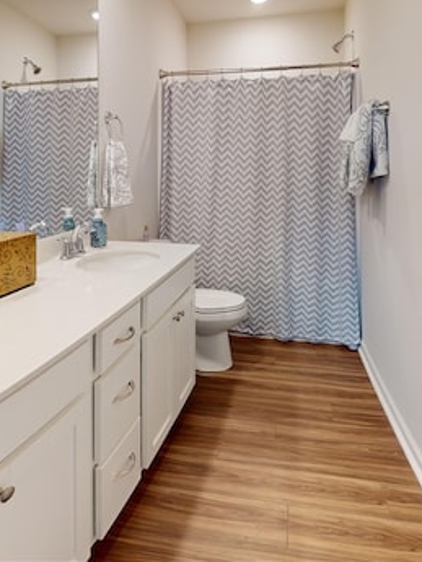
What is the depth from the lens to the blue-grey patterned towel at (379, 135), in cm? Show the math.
Edges: (381, 101), (379, 178)
True size across the view ~ 38.2 cm
Size in pixels = sqrt((381 - 379)**2 + (178 - 101)**2) = 77 px
Focal length ~ 460 px
Distance = focal length * true size / size in pixels = 460 * 38.2 / 77 = 228.2 cm
